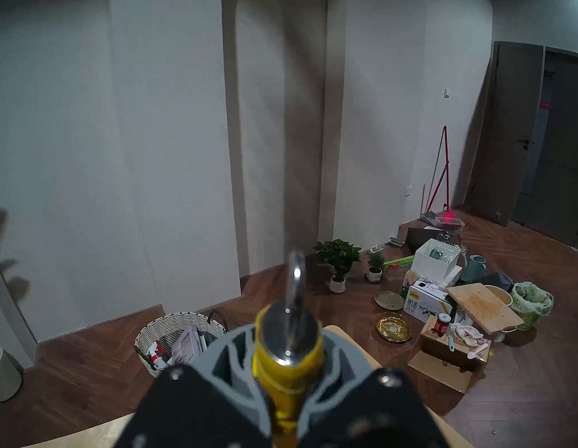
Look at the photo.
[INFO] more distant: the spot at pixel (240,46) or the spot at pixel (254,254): the spot at pixel (254,254)
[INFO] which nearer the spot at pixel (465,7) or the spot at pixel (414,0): the spot at pixel (414,0)
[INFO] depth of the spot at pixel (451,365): 1.24 metres
